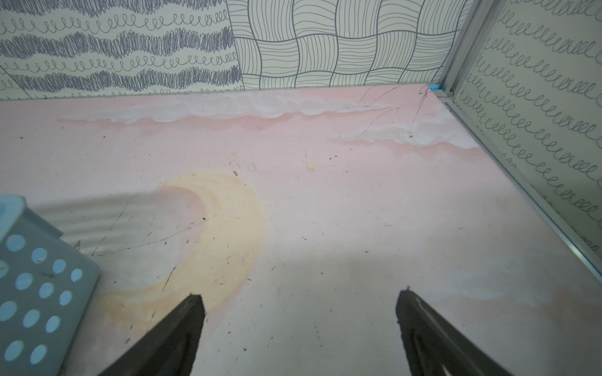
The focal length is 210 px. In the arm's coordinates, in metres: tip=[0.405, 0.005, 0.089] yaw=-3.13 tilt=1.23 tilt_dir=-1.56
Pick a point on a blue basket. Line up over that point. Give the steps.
Blue basket: pixel (49, 276)
Going straight down, the gripper lands at: (300, 339)
Gap right in the picture ≈ -0.160 m
Gap up in the picture ≈ 0.023 m
Picture right, in the arm's axes = (cos(yaw), sin(yaw)) = (cos(-3.13), sin(-3.13)) = (-1.000, -0.012)
Picture up, in the arm's axes = (-sin(yaw), cos(yaw)) = (0.012, -1.000)
Move = gap right × picture right + gap up × picture up = -0.160 × (-1.000, -0.012) + 0.023 × (0.012, -1.000) = (0.160, -0.021) m
New position = tip + move = (0.405, 0.005) + (0.160, -0.021) = (0.565, -0.016) m
Distance to move = √(0.160² + (-0.021)²) = 0.161 m
Lined up already (within 0.02 m)? 0.161 ≥ 0.02, so no
